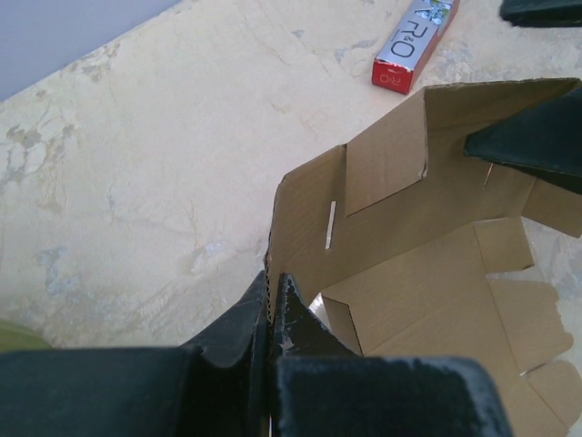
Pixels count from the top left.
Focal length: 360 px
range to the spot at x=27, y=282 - 356 mm.
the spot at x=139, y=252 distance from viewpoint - 366 mm.
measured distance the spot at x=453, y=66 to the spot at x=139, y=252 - 444 mm.
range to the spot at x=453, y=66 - 457 mm.
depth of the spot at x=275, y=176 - 398 mm.
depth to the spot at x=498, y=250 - 308 mm.
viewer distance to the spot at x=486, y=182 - 256 mm.
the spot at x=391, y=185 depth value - 146 mm.
